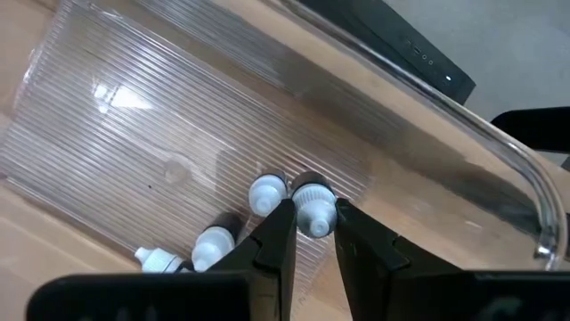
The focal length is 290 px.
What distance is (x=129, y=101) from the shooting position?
16.6 cm

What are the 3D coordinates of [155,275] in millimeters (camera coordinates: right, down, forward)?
(-16, 14, 36)

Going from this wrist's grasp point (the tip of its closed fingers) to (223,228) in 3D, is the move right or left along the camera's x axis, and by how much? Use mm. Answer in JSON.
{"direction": "left", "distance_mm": 44}

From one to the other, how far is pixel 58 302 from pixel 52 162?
177mm

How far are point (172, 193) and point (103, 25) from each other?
102mm

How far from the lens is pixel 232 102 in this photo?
163mm

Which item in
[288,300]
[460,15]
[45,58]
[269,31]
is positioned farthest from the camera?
[460,15]

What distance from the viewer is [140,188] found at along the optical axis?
0.171 m

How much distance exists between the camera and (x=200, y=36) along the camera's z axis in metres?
0.159

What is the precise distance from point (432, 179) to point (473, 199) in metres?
0.026

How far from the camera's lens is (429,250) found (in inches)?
6.60

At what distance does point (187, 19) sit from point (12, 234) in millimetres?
170

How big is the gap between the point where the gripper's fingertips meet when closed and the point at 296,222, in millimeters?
20

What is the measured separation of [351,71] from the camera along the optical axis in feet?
0.475

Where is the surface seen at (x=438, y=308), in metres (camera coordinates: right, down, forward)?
(0.023, 0.022, 0.043)

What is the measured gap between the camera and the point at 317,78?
0.149 metres

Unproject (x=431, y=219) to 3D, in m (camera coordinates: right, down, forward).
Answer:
(0.083, 0.033, 0.166)

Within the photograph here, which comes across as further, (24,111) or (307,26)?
(24,111)

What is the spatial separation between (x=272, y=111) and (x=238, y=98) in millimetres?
20

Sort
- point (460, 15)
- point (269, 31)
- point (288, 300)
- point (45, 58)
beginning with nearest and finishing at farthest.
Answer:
1. point (288, 300)
2. point (269, 31)
3. point (45, 58)
4. point (460, 15)

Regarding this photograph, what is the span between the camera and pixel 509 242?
16.5cm

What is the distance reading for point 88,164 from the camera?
171 millimetres

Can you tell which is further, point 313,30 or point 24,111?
point 24,111

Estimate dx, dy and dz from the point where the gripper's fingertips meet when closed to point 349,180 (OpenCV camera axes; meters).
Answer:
(0.025, -0.008, 0.056)

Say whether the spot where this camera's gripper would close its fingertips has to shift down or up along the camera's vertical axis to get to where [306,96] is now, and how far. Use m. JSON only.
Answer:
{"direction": "up", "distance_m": 0.054}

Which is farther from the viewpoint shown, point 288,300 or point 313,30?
point 313,30

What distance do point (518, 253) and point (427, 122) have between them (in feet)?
0.325
